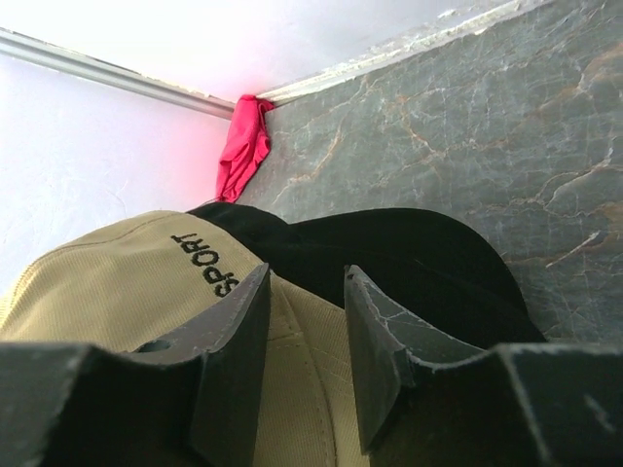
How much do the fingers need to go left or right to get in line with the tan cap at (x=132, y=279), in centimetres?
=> left 6.6
